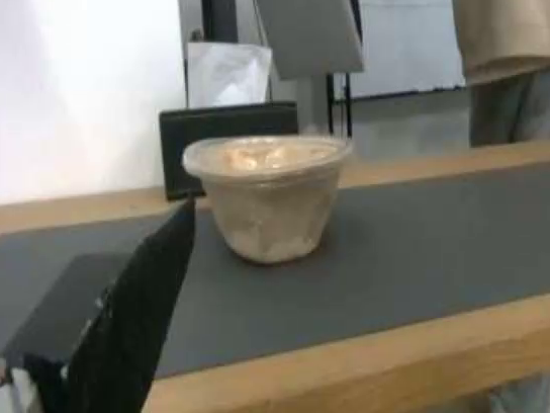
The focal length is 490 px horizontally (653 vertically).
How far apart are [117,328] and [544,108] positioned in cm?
138.2

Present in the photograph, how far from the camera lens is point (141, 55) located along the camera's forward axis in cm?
85.0

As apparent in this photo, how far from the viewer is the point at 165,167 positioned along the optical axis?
71.8 cm

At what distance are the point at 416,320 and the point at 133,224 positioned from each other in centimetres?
40.5

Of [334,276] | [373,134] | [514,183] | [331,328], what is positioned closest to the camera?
[331,328]

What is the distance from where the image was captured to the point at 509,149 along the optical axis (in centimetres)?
88.2

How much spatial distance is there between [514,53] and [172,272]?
1.23 m

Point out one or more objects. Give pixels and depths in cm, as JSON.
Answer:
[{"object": "bowl", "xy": [268, 193], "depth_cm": 36.9}]

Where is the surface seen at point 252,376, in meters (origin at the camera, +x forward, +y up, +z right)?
(0.268, -0.069, -0.011)

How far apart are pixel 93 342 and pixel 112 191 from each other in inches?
31.91

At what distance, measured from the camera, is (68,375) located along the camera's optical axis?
0.08 metres

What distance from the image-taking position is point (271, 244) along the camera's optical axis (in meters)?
0.40

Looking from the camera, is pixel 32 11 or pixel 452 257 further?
pixel 32 11

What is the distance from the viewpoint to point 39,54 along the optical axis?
2.727 feet

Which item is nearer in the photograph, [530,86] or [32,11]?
[32,11]

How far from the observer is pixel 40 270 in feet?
1.53

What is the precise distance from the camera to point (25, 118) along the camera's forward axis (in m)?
0.84

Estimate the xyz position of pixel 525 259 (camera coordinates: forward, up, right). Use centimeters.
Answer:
(36.1, -3.1, 19.8)
